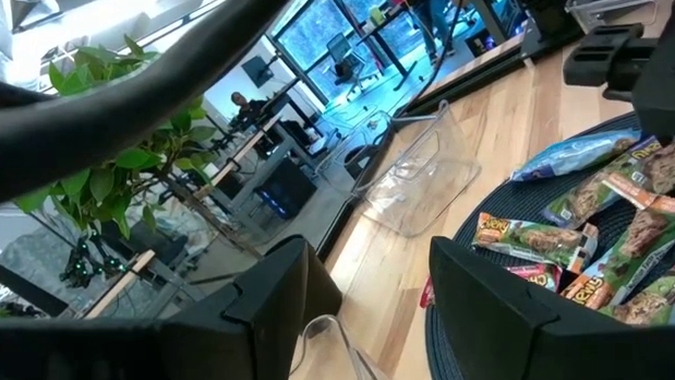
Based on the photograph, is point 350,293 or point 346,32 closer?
point 350,293

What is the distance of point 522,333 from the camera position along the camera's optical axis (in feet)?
0.20

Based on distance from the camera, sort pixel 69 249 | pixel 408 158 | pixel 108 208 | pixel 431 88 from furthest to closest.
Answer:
pixel 69 249 > pixel 431 88 > pixel 408 158 > pixel 108 208

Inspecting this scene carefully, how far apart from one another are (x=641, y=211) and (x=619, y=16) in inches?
9.89

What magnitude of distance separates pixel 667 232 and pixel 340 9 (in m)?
4.79

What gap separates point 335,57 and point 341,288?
461.8 centimetres

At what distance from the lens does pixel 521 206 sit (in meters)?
0.38

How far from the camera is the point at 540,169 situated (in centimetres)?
37.5

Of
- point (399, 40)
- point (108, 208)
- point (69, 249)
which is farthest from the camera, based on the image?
point (399, 40)

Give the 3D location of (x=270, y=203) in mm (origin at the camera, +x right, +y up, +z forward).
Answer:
(-640, -132, 3398)

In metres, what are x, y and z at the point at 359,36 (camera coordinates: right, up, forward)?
(0.277, 1.948, 4.501)

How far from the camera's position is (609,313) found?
0.22 metres

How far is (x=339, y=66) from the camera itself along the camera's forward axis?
4.74 m

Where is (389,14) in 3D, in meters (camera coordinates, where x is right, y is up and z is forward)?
(0.621, 2.078, 4.195)

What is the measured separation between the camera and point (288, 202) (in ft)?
11.13

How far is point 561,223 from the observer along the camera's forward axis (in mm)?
312

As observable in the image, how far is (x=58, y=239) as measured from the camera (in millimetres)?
2611

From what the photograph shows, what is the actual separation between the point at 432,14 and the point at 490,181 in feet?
13.19

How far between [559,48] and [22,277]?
322.3cm

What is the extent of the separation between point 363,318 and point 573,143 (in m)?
0.30

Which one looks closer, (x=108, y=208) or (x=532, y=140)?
(x=108, y=208)

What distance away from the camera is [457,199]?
0.47 metres

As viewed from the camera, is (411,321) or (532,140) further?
(532,140)
